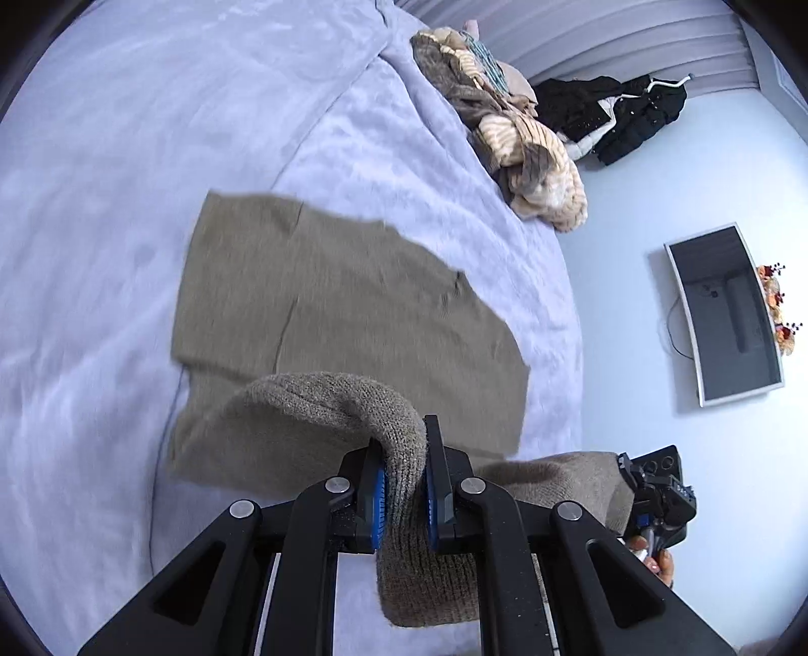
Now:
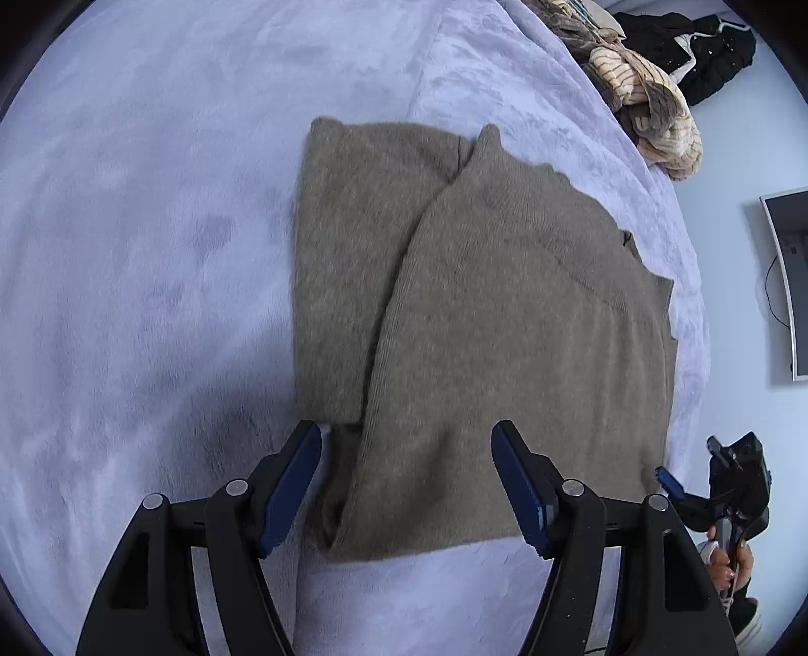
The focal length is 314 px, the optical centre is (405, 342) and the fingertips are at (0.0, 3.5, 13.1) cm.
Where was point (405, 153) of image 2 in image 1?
[262, 214]
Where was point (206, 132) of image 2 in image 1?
[150, 189]
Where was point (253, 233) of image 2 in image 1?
[165, 258]
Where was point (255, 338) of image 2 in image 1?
[155, 314]
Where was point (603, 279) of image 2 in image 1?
[427, 310]
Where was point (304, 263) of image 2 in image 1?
[185, 276]
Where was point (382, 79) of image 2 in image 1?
[262, 160]
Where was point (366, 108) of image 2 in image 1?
[246, 181]
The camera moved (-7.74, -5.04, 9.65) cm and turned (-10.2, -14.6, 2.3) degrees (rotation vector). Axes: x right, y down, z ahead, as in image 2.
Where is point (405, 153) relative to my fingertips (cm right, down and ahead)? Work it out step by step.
In image 1: (262, 214)
Lens distortion: too large to triangulate
Depth ~ 17.0 cm
Right of the camera ~ 0.0 cm
Down from the camera ~ -11.8 cm
Offset = (right, down, depth) - fingertips = (0.0, -11.8, 17.0) - (0.0, 3.5, 13.1) = (0.0, -15.3, 3.9) cm
Between the fingers? no
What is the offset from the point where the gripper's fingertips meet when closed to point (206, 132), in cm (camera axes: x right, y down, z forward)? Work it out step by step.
In image 1: (150, 189)
Lens distortion: too large to triangulate
Depth ~ 11.7 cm
Right of the camera ~ -11.0 cm
Down from the camera ~ -11.6 cm
Offset = (right, down, depth) - fingertips = (-11.0, -11.6, 11.7) - (0.0, 3.5, 13.1) = (-11.0, -15.1, -1.4) cm
Between the fingers? no
